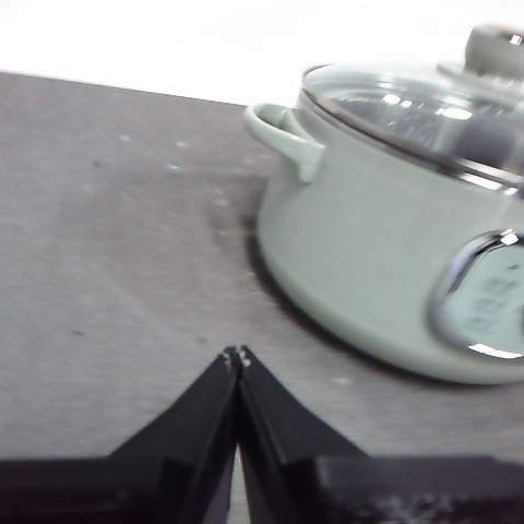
How close are the fingertips to the pot at x=418, y=217, distance-wise? Reply in plain English. -> The pot at x=418, y=217 sits 165 mm from the gripper's fingertips.
